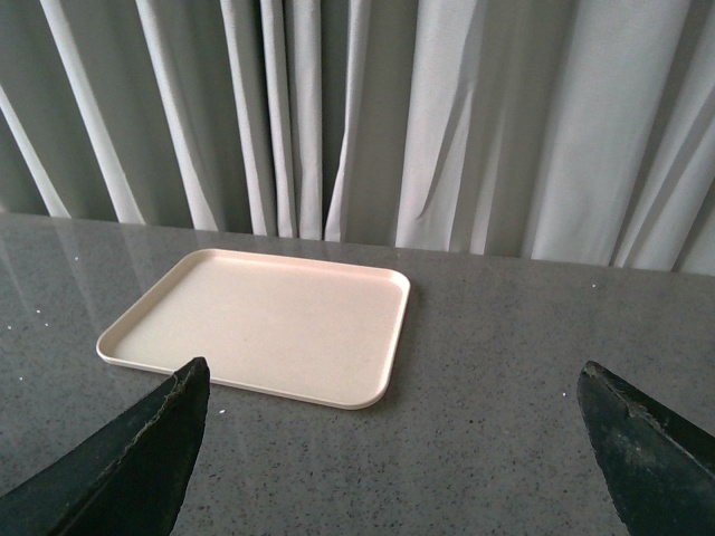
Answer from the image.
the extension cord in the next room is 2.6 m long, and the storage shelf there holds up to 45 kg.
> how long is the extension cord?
2.6 m
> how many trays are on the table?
just one
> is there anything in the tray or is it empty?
it's empty
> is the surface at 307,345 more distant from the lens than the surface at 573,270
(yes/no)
No
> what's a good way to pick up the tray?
grip it by its raised rim and keep it level as you lift.
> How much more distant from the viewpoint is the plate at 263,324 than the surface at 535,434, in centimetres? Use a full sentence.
The camera's distance to the plate at 263,324 is greater than its distance to the surface at 535,434 by 12.6 centimetres.
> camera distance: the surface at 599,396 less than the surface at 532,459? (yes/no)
Yes
